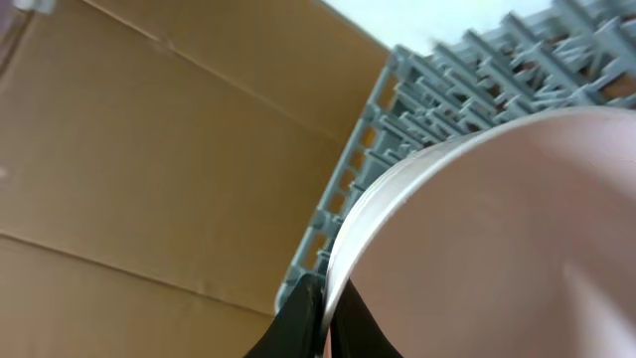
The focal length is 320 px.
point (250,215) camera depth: 61.2cm.
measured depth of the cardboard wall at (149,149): 54.3cm.
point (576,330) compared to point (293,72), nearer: Point (576,330).
